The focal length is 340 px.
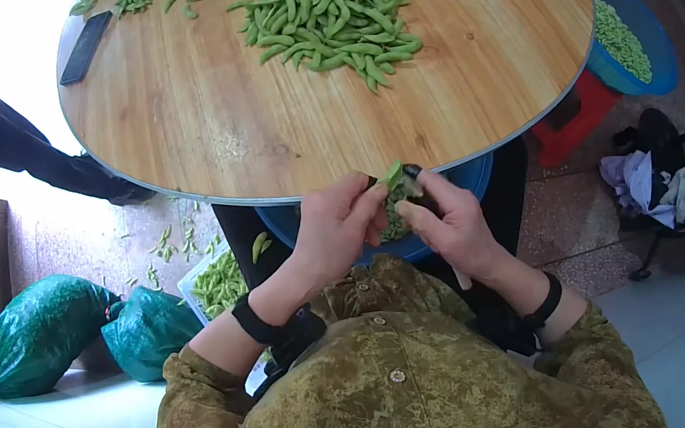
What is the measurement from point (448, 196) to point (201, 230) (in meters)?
1.103

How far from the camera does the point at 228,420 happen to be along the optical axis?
243 millimetres

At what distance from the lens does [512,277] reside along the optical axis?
0.307 m

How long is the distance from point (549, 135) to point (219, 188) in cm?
113.8

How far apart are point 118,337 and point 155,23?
1038 millimetres

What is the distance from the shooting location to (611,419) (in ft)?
0.491

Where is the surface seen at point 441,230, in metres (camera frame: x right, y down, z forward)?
(0.092, 0.014, 0.299)

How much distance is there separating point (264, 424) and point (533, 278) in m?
0.294

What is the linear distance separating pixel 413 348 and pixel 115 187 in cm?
131.5

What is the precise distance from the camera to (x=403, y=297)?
15.88 inches

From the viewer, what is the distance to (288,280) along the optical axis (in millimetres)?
303

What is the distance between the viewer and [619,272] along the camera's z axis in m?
1.037

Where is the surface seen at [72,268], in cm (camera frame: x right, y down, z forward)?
(-135.0, 25.5, 124.7)

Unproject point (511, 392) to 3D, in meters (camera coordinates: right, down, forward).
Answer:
(0.125, 0.128, 0.196)

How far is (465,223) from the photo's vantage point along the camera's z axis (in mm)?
292

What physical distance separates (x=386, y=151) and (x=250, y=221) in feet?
0.899

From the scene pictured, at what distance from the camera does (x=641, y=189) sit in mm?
774

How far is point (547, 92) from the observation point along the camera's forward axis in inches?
14.67
